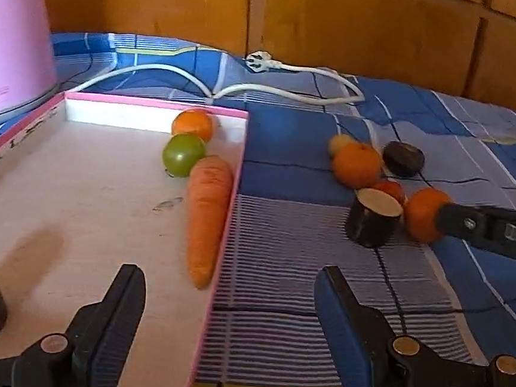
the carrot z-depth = 22.6 centimeters
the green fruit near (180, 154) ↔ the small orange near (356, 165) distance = 13.6 centimeters
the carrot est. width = 2.1 centimeters
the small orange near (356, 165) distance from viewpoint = 27.8 centimeters
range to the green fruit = 26.1 centimeters
